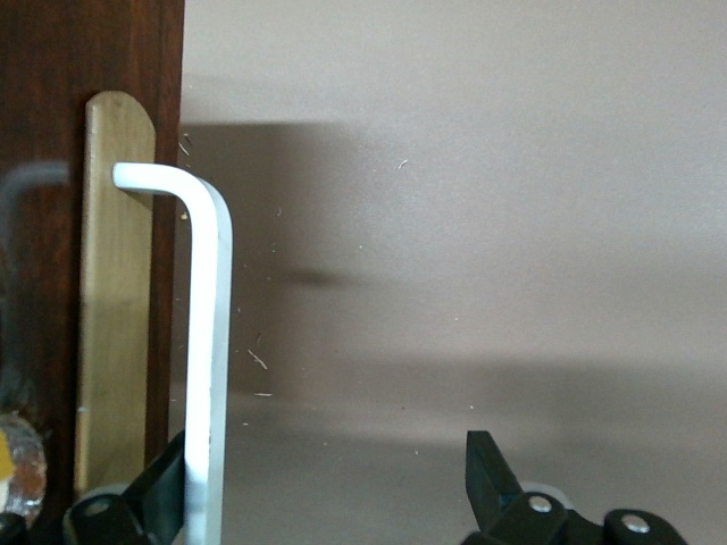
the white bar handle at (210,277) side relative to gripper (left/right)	left
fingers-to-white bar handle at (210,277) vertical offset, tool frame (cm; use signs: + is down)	-7
